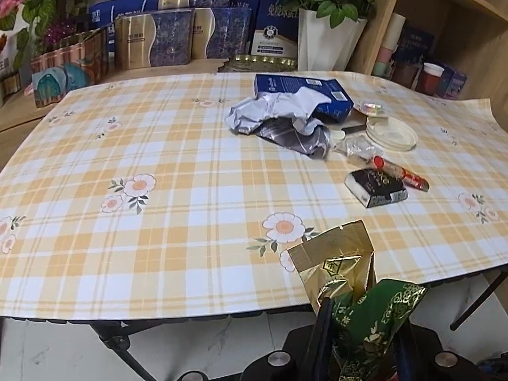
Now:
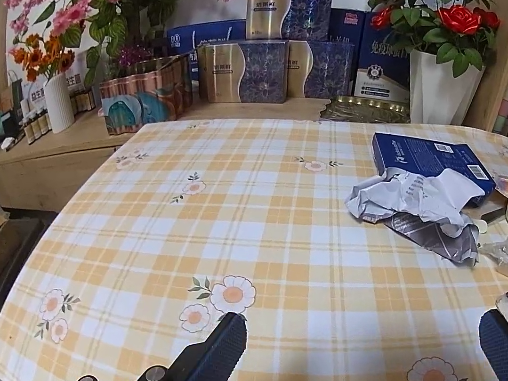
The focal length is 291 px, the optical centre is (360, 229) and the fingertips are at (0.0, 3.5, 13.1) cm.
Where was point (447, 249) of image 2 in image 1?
[302, 146]
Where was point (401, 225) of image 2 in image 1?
[267, 132]
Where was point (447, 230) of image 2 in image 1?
[299, 128]
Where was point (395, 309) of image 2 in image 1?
[256, 183]
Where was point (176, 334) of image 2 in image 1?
[98, 216]
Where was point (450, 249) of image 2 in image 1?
[306, 145]
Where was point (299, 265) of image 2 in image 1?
[188, 162]
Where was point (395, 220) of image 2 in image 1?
[263, 129]
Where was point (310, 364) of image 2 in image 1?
[190, 219]
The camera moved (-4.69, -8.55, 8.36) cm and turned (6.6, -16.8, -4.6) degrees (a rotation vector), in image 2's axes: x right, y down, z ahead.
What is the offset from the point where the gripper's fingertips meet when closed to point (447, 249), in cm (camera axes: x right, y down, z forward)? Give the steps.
Same point in image 1: (302, 146)
Lens distortion: too large to triangulate
Depth ≈ 28.4 cm
Right of the camera ≈ 8.7 cm
Down from the camera ≈ 2.0 cm
From the fingertips = (right, down, depth) − fingertips = (8.7, 2.0, 28.4) − (0.0, 3.5, 13.1) = (8.7, -1.5, 15.3) cm
Between the fingers? no
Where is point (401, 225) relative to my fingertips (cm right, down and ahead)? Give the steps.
Same point in image 1: (267, 132)
Lens distortion: too large to triangulate
Depth ≈ 30.0 cm
Right of the camera = (x − centre x) × depth / focal length = (401 − 360) × 30.0 / 291 = 4.2 cm
Down from the camera = (y − centre y) × depth / focal length = (225 − 229) × 30.0 / 291 = -0.4 cm
From the fingertips = (right, down, depth) − fingertips = (4.2, -0.4, 30.0) − (0.0, 3.5, 13.1) = (4.2, -3.9, 16.9) cm
Between the fingers? no
